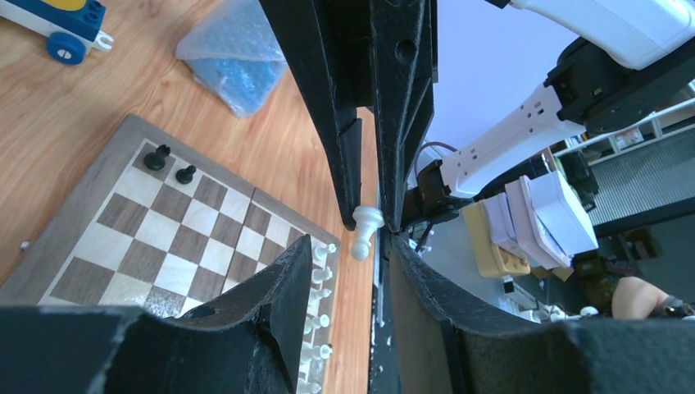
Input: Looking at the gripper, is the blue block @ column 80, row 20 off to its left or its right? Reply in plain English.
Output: From what I can see, left.
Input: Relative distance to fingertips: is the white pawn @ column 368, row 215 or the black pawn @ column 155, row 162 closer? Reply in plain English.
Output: The white pawn sits closer.
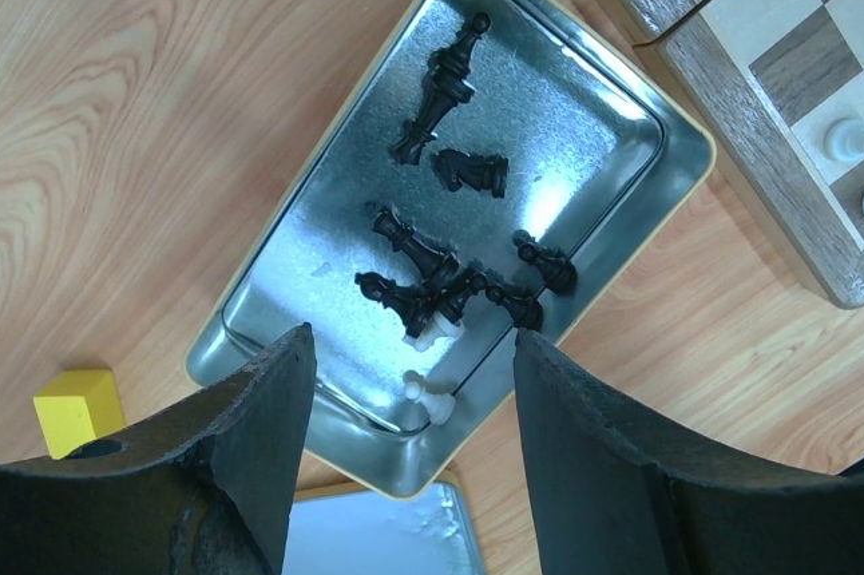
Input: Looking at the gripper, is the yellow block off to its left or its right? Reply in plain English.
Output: From what I can see, left.
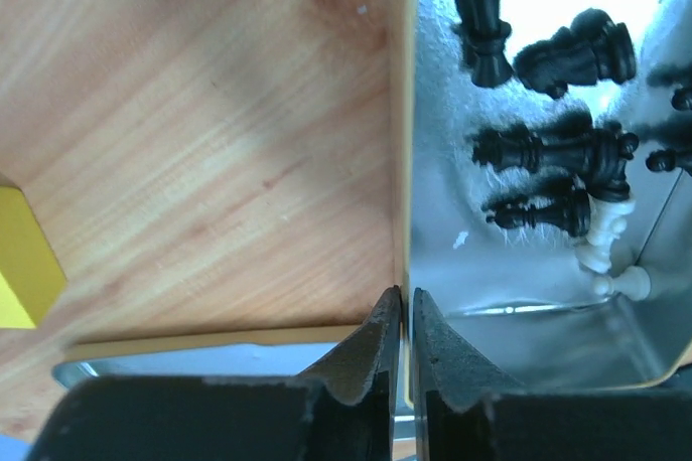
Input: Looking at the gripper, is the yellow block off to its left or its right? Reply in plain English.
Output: From what I can see, left.
